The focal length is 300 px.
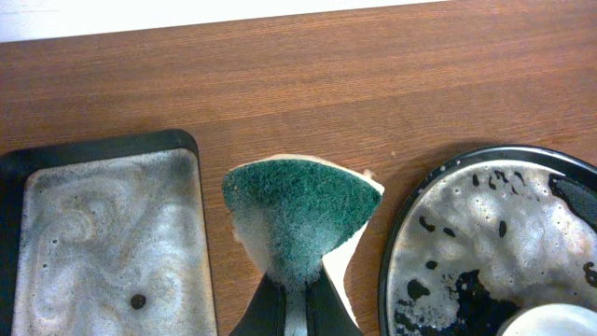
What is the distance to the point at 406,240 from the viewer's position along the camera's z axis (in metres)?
0.322

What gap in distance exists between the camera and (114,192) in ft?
1.016

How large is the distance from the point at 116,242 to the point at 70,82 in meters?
0.204

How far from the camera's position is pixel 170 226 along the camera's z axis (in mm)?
304

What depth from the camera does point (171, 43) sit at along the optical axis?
0.383 m

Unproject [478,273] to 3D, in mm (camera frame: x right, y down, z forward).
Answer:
(191, 110, 318)

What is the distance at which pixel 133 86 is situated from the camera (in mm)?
359

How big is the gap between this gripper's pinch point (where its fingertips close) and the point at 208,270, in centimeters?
22.5

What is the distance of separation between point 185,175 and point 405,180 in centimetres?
24.6

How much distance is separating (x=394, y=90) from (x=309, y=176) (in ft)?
1.115

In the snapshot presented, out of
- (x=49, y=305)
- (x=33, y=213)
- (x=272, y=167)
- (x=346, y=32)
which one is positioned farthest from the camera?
(x=346, y=32)

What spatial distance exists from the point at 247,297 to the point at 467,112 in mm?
346

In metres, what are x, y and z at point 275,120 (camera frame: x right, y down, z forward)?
(-0.028, -0.057, 0.360)

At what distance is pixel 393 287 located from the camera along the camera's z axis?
304 mm

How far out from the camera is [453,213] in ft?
1.105

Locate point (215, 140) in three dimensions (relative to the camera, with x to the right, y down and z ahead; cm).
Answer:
(-9.5, -3.2, 34.6)

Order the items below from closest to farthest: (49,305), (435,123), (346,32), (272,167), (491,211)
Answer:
(272,167) < (49,305) < (491,211) < (435,123) < (346,32)

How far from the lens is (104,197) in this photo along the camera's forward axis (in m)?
0.307

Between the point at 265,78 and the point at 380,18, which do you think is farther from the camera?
the point at 380,18

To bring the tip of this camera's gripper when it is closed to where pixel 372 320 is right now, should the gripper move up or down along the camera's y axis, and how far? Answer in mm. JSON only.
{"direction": "down", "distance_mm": 116}

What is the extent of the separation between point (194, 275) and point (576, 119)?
513mm

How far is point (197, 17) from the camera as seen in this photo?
0.390 metres

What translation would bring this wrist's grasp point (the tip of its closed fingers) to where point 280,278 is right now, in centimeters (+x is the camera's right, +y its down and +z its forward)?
(-0.4, -0.5, -1.5)

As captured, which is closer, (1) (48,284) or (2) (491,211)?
(1) (48,284)

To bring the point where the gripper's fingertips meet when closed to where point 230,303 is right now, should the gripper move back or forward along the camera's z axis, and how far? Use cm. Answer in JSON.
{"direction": "forward", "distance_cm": 19.6}

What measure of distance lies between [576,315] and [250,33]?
49.0cm

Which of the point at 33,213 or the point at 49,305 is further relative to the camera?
the point at 33,213
